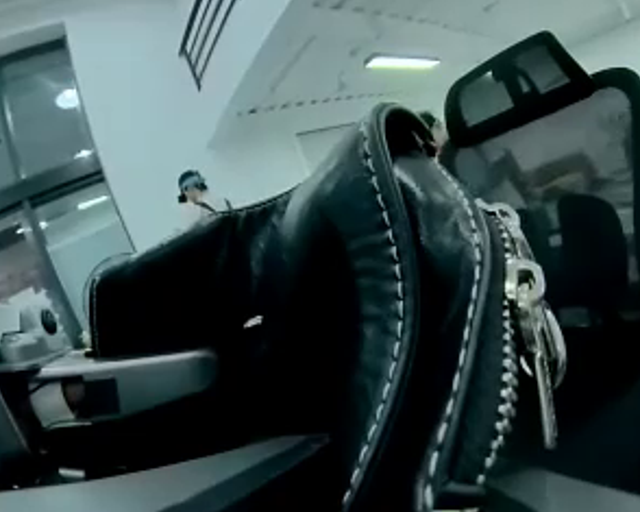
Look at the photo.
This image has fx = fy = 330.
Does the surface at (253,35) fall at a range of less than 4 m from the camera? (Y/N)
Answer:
Y
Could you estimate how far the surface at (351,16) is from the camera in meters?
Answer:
2.49
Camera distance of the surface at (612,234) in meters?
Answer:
0.51
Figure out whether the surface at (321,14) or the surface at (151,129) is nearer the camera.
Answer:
surface at (321,14)
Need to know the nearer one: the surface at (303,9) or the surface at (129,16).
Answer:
surface at (303,9)
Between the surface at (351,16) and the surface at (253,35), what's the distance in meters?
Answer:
0.91
